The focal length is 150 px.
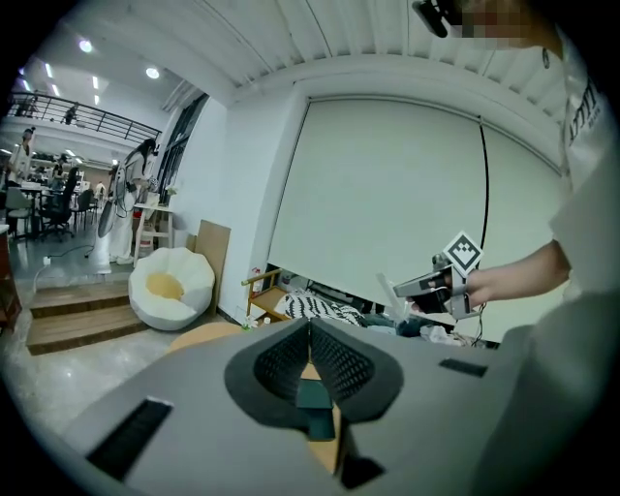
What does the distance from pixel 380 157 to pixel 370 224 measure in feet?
1.828

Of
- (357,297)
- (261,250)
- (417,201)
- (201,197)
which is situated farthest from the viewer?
(201,197)

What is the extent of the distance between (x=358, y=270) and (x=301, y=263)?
487mm

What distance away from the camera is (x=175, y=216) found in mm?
1895

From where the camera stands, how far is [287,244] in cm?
132.4

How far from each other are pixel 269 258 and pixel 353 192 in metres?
0.965

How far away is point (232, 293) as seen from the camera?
4.366 ft

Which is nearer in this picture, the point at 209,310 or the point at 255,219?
the point at 255,219

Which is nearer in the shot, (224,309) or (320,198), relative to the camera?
(320,198)

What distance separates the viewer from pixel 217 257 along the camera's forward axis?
1.388 meters

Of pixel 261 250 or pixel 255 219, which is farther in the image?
pixel 261 250

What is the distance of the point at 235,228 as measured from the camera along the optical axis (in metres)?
1.300

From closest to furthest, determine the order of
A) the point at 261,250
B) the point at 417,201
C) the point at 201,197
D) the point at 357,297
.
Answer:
the point at 417,201, the point at 357,297, the point at 261,250, the point at 201,197

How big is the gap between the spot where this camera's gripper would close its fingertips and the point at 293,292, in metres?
0.894

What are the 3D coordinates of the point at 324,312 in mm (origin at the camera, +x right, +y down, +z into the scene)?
(82, 401, 844)

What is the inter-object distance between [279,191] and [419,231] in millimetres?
1217

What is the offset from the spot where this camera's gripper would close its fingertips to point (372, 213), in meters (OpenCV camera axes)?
(0.460, -0.304, 0.934)

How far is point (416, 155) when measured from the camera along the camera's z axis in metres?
0.888

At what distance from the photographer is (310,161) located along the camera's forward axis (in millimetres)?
1225

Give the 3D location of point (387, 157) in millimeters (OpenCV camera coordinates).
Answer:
(606, -710, 979)

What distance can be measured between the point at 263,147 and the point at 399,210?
50.59 inches

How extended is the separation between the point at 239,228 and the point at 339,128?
1307mm

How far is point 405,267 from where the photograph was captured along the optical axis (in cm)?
96.0

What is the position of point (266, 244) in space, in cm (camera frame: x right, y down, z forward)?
(-41.5, -2.0, 135.7)

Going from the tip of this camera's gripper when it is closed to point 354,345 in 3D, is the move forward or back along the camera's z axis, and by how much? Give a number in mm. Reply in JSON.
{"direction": "back", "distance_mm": 42}

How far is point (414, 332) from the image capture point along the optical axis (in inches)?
41.29

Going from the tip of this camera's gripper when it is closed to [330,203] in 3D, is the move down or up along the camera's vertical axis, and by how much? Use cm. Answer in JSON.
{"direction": "up", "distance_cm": 40.5}
